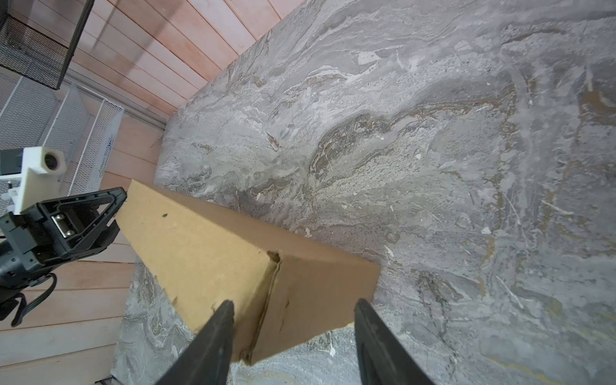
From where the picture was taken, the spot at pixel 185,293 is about 0.13 m away.
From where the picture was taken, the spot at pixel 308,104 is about 0.35 m away.
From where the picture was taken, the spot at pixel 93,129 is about 0.55 m away.
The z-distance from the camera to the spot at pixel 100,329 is 0.58 m.
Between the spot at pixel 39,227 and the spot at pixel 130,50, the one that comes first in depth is the spot at pixel 39,227.
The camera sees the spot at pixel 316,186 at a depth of 0.30 m.
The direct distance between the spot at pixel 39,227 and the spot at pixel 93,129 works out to 0.42 m.
